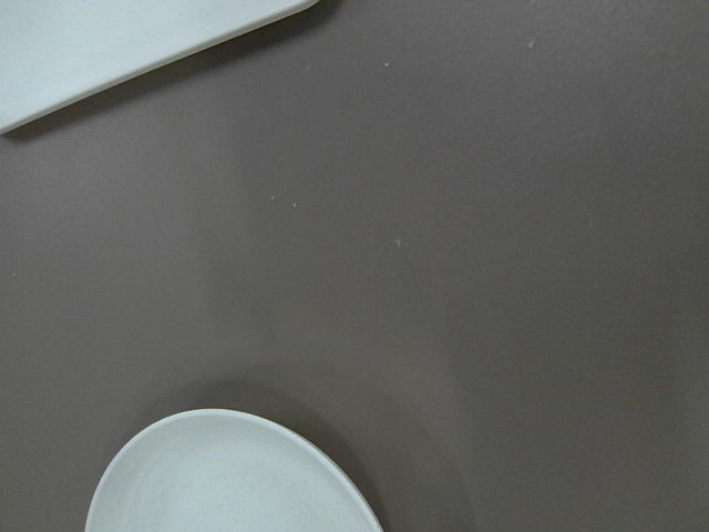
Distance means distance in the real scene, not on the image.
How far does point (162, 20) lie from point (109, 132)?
3.02 inches

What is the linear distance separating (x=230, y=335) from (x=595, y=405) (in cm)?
19.2

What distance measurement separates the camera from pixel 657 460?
221 mm

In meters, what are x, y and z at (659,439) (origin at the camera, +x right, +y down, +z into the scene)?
(0.131, 0.076, 0.220)

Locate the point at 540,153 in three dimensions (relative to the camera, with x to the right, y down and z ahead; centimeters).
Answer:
(8.5, -5.1, 23.7)

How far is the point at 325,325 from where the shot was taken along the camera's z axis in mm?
274

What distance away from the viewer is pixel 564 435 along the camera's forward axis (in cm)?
23.4

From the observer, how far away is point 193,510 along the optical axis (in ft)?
0.976

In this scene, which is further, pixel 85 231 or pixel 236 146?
pixel 85 231

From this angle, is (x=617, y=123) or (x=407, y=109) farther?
(x=407, y=109)

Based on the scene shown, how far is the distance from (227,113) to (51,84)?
13.2 cm

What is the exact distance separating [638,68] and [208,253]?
236mm

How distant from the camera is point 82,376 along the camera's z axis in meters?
0.332

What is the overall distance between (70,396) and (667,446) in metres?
0.341

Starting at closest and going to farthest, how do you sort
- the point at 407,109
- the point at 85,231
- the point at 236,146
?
1. the point at 407,109
2. the point at 236,146
3. the point at 85,231

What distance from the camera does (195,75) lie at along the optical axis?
0.301 meters

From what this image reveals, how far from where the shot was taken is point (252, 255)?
0.289m

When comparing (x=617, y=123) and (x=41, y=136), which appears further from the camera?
(x=41, y=136)

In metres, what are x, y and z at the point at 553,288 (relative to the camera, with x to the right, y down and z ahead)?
(0.091, 0.011, 0.236)

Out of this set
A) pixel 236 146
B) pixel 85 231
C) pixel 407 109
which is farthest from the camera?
pixel 85 231

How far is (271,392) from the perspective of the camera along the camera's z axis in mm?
284

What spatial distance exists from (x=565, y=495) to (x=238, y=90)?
268 mm

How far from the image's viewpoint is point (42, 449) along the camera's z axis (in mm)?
343
